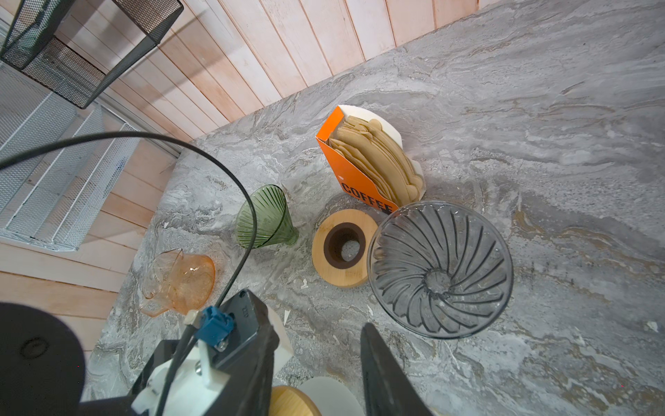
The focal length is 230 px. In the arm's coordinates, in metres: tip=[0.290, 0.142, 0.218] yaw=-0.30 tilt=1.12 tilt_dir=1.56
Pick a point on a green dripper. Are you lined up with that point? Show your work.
Green dripper: pixel (271, 208)
Spot straight below the gripper: (414, 352)
Error right in the image ≈ -0.168 m
Error up in the image ≈ 0.189 m
Image right, in the arm's axes = (cos(yaw), sin(yaw)) = (cos(-0.30), sin(-0.30)) = (0.955, -0.296)
Image up, in the arm's axes = (-sin(yaw), cos(yaw)) = (0.296, 0.955)
Move = error right × image right + error up × image up = -0.168 × (0.955, -0.296) + 0.189 × (0.296, 0.955) = (-0.104, 0.230) m
Target = tip + move = (0.290, 0.142) + (-0.104, 0.230) = (0.186, 0.372) m
Distance to move = √((-0.104)² + 0.230²) = 0.252 m
Lined up (within 0.02 m)? 0.252 ≥ 0.02, so no
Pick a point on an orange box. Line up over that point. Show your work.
Orange box: pixel (358, 184)
Spot straight below the gripper: (414, 352)
Error right in the image ≈ -0.019 m
Error up in the image ≈ 0.176 m
Image right, in the arm's axes = (cos(yaw), sin(yaw)) = (cos(-0.30), sin(-0.30)) = (0.955, -0.296)
Image up, in the arm's axes = (-sin(yaw), cos(yaw)) = (0.296, 0.955)
Move = error right × image right + error up × image up = -0.019 × (0.955, -0.296) + 0.176 × (0.296, 0.955) = (0.034, 0.174) m
Target = tip + move = (0.290, 0.142) + (0.034, 0.174) = (0.324, 0.316) m
Distance to move = √(0.034² + 0.174²) = 0.177 m
Lined up to begin with (within 0.02 m)? 0.177 ≥ 0.02, so no
